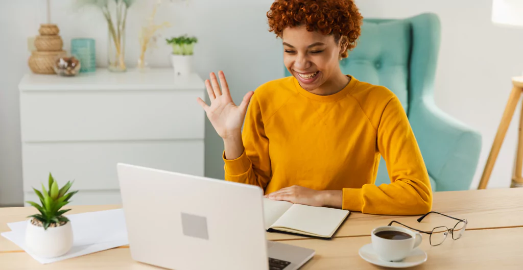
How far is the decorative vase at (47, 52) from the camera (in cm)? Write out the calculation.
Edges: (47, 23), (47, 74)
Actual size ≈ 24.9 cm
Apparent size = 74 - 23 = 51 px
Focal length ≈ 580 px
Distance from the camera = focal length * actual size / apparent size = 580 * 24.9 / 51 = 283.2 cm
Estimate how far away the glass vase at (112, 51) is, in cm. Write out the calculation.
Edges: (122, 29), (123, 71)
Actual size ≈ 21.3 cm
Apparent size = sqrt((123 - 122)^2 + (71 - 29)^2) = 42 px
Distance from the camera = focal length * actual size / apparent size = 580 * 21.3 / 42 = 294.1 cm
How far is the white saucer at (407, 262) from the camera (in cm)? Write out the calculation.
Edges: (358, 253), (426, 259)
Actual size ≈ 13.1 cm
Apparent size = sqrt((426 - 358)^2 + (259 - 253)^2) = 68 px
Distance from the camera = focal length * actual size / apparent size = 580 * 13.1 / 68 = 111.7 cm
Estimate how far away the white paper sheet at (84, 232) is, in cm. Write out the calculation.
Edges: (1, 235), (125, 218)
Actual size ≈ 26.6 cm
Apparent size = sqrt((125 - 1)^2 + (235 - 218)^2) = 125 px
Distance from the camera = focal length * actual size / apparent size = 580 * 26.6 / 125 = 123.4 cm
